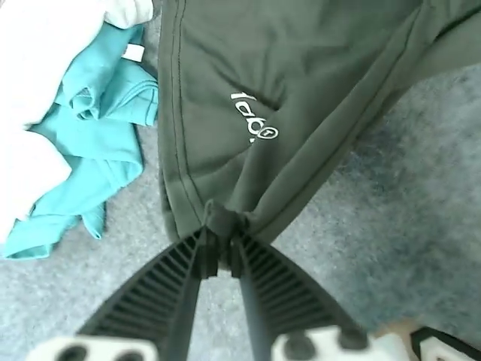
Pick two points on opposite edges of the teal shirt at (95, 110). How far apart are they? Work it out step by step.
Physical span ≈ 17.0 cm
Opposite edges: (65, 229), (118, 26)
Span in the image = √((118 - 65)² + (229 - 26)²) = 210 px
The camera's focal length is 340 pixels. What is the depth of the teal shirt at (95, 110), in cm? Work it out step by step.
Depth = focal length · physical span / span in the image = 340 · 17.0 / 210 = 27.5 cm
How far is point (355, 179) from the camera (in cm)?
22.4
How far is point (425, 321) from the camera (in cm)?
20.4
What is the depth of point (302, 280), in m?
0.10
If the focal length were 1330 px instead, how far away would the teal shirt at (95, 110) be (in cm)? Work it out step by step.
Depth = focal length · physical span / span in the image = 1330 · 17.0 / 210 = 107.7 cm
